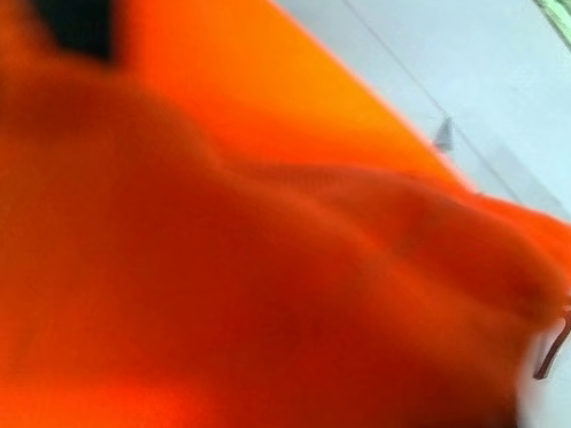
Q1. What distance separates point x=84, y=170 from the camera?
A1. around 3.6 in

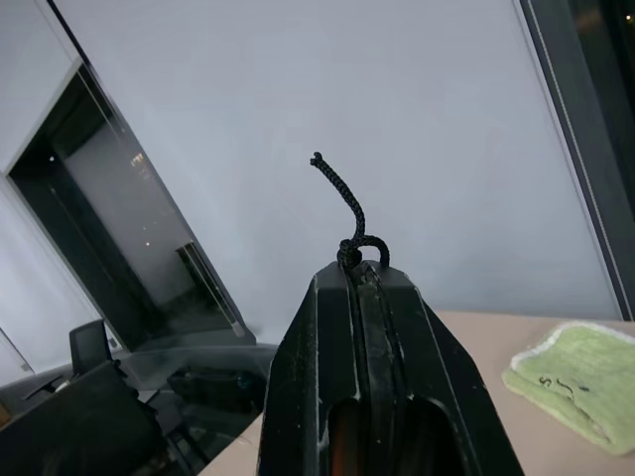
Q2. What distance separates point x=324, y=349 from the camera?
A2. around 2.5 in

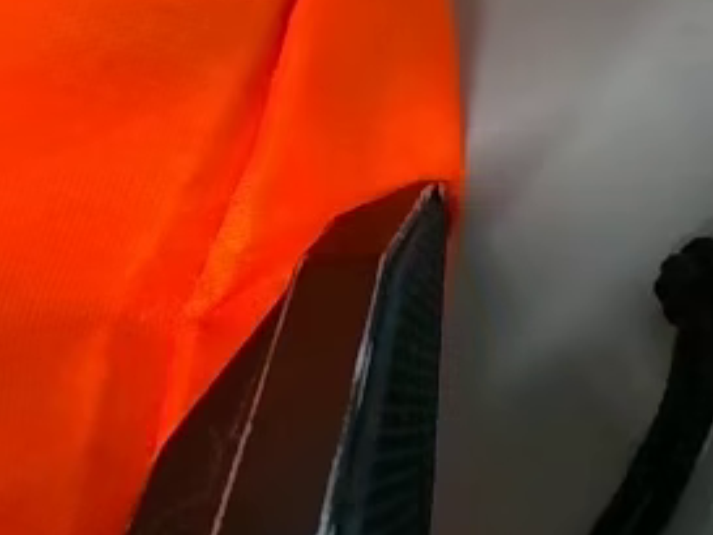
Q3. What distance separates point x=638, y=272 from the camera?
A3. around 4.0 in

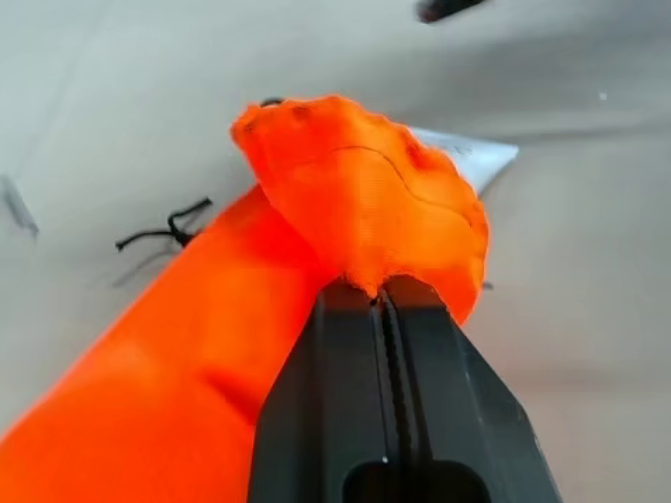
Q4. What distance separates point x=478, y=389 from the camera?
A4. around 2.6 in

